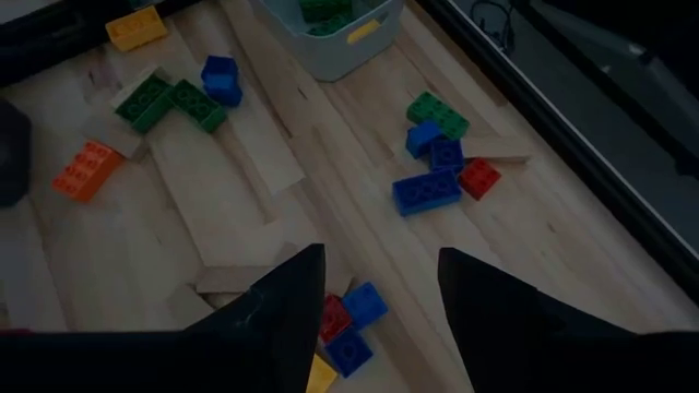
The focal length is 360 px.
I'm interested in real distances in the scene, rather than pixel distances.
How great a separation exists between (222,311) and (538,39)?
1823mm

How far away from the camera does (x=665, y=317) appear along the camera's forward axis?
1.093 ft

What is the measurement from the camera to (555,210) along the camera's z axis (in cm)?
37.2

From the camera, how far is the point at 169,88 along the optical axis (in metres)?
0.405

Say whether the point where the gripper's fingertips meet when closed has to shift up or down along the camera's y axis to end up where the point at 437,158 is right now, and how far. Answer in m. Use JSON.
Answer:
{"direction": "up", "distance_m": 0.060}

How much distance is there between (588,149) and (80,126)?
58.0 cm

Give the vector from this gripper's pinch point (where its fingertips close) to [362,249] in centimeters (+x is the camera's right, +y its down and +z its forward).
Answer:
(0.0, 3.4, 25.2)

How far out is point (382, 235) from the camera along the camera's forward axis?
366 mm

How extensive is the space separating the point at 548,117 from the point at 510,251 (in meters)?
0.162

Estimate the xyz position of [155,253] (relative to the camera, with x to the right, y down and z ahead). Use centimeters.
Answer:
(-20.2, 5.7, 36.3)

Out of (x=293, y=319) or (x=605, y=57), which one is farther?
(x=605, y=57)

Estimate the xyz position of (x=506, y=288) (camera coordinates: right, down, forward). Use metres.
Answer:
(0.033, 0.019, 0.075)

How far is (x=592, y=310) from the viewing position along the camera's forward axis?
1.104ft

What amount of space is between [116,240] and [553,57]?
66.75 inches

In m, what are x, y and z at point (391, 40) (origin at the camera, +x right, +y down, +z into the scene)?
(0.049, -0.195, 0.439)

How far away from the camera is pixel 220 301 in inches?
13.63

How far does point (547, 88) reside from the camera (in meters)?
1.432

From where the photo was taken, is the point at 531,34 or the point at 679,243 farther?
the point at 531,34

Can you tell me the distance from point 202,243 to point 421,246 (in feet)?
0.737

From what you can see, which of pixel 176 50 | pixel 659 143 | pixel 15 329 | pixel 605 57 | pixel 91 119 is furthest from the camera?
pixel 605 57

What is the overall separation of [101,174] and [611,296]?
0.541m

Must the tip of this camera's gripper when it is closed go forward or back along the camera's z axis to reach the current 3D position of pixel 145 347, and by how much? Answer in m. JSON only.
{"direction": "back", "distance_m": 0.075}

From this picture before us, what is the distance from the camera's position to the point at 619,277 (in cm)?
34.7

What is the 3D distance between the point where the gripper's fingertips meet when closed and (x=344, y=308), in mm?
229

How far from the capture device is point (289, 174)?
0.391 m

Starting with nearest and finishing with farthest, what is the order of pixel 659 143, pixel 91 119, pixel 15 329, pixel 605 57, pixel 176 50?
pixel 15 329, pixel 91 119, pixel 176 50, pixel 659 143, pixel 605 57

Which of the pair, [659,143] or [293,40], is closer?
[293,40]
